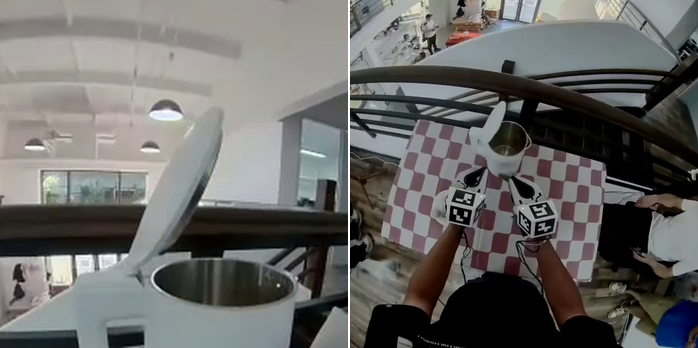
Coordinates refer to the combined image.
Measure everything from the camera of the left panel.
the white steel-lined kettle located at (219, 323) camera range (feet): 0.4
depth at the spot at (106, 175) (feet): 20.5
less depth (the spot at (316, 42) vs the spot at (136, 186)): spot at (316, 42)
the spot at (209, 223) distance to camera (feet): 1.3
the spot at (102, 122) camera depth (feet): 20.8
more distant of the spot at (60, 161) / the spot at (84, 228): spot at (60, 161)
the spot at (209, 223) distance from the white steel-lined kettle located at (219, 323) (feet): 0.8
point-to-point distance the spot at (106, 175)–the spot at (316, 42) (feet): 17.3
